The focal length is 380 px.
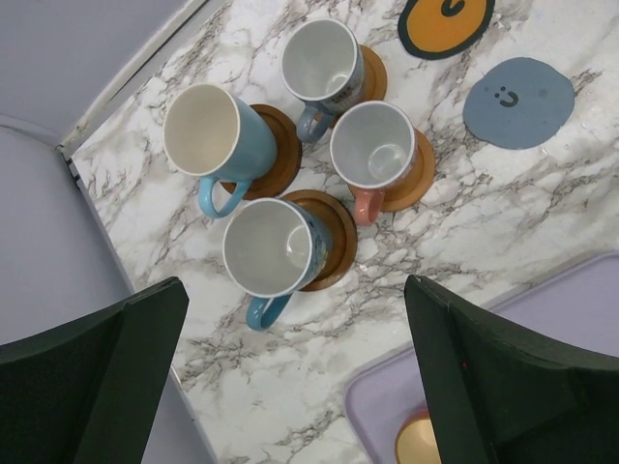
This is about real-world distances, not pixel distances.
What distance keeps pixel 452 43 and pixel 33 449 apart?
0.418 metres

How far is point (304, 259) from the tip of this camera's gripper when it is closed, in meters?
0.268

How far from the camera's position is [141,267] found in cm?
49.7

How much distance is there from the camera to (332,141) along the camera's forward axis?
1.018 ft

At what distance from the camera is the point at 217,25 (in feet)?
1.512

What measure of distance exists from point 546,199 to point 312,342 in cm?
26.9

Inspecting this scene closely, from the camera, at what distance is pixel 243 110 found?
332 mm

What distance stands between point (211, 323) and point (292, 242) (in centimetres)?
14.6

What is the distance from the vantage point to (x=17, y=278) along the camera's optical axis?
41.4cm

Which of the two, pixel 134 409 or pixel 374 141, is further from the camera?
pixel 374 141

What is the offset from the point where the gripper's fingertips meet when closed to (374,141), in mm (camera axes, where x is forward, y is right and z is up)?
(209, 65, 109)

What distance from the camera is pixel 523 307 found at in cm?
34.2

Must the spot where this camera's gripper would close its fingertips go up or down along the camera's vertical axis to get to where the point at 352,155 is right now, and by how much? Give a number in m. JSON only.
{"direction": "up", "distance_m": 0.092}

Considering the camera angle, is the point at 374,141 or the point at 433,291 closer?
the point at 433,291

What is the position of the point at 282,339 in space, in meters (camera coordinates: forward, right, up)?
(0.427, -0.034, -0.116)

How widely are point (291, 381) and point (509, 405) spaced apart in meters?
0.379

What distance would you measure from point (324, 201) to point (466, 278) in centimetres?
16.0

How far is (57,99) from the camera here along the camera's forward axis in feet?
1.661

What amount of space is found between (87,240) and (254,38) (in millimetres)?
354

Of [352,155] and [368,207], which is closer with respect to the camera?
[368,207]

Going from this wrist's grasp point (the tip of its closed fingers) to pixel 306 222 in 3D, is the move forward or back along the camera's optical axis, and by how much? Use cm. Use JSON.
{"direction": "forward", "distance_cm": 14.8}

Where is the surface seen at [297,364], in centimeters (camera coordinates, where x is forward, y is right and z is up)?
(42.0, -1.7, -14.2)

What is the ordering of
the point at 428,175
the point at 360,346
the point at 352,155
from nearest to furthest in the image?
the point at 352,155 < the point at 428,175 < the point at 360,346

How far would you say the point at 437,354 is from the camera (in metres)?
0.114

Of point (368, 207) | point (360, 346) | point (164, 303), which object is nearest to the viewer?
point (164, 303)

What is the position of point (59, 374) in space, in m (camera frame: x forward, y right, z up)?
(0.075, -0.051, -0.027)

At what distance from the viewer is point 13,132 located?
0.511m
